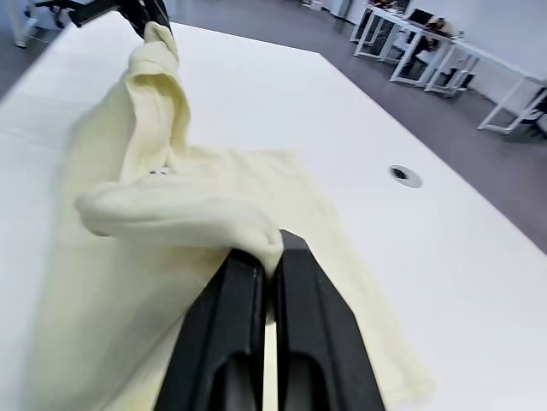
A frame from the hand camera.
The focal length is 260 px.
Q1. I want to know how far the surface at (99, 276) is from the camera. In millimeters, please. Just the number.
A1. 166

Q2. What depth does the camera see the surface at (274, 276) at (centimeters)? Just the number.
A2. 7.0

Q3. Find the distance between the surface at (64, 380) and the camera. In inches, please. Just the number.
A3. 5.1

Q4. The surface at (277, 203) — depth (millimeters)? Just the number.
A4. 276

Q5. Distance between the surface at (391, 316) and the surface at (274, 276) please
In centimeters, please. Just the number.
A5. 18.8

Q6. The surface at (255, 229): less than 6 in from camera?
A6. yes

